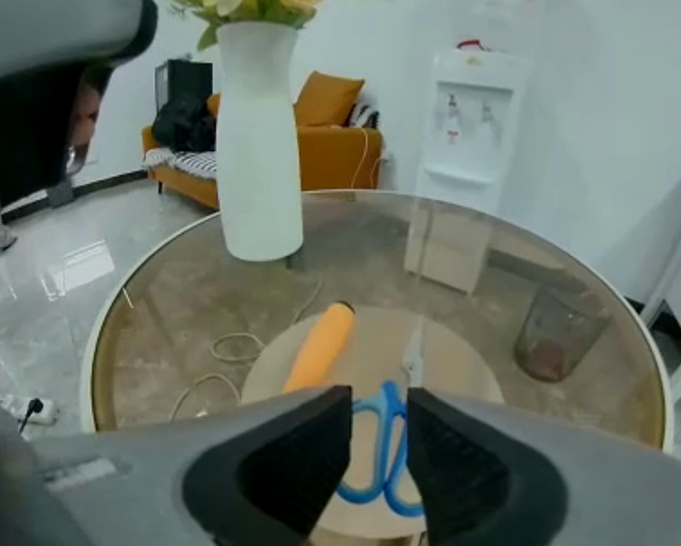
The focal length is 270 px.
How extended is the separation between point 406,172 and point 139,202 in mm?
1980

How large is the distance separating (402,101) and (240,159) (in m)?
1.154

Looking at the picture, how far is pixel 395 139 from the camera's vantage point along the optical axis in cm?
120.8

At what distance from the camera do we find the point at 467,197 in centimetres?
81.8

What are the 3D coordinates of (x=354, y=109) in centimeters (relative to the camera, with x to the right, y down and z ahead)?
(5.0, -82.9, 123.9)

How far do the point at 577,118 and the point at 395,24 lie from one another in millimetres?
898

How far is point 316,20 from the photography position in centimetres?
118.2

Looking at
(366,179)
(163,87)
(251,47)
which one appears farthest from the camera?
(163,87)

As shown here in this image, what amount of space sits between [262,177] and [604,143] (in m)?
1.158

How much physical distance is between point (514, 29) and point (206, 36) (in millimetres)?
925

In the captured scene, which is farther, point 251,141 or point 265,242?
point 265,242

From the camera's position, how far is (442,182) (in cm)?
84.8

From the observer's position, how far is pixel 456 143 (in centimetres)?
78.2

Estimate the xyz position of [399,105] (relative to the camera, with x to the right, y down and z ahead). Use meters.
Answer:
(0.258, -0.789, 1.120)

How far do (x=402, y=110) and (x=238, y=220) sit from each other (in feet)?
3.798

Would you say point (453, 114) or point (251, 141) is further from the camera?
point (453, 114)

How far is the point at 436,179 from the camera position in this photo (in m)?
0.855

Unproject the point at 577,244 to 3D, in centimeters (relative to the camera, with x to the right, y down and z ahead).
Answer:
(96.3, -10.5, 85.9)

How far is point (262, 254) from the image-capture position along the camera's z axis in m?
0.303

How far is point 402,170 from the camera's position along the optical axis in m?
1.254

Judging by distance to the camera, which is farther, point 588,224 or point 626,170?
point 588,224

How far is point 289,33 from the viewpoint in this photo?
0.198m

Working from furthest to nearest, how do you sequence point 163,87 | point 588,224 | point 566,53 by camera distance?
point 163,87 > point 588,224 > point 566,53
